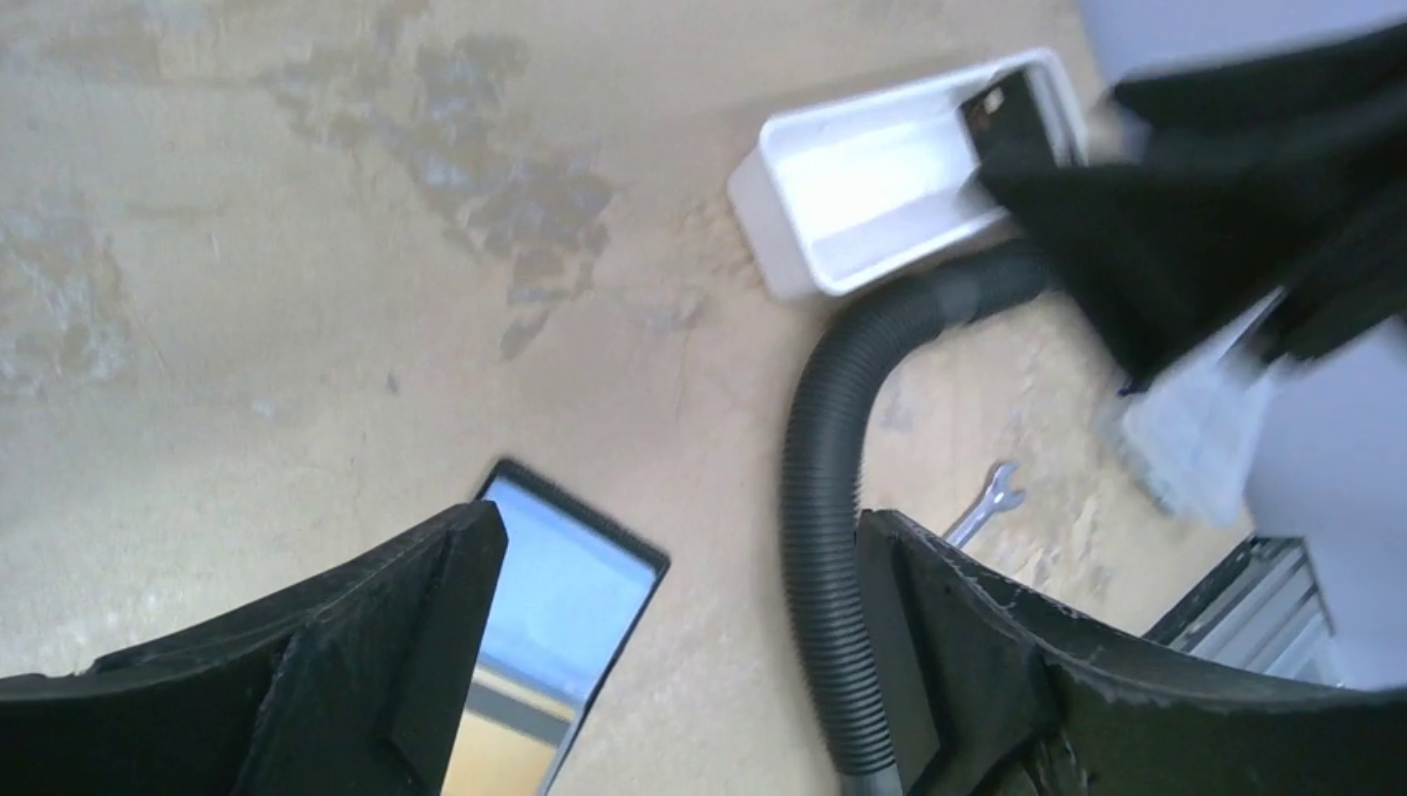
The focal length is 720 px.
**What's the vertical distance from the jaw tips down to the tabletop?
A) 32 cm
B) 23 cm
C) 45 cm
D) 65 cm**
B

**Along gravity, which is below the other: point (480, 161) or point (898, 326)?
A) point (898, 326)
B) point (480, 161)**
B

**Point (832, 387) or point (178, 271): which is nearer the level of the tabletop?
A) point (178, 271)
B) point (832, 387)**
A

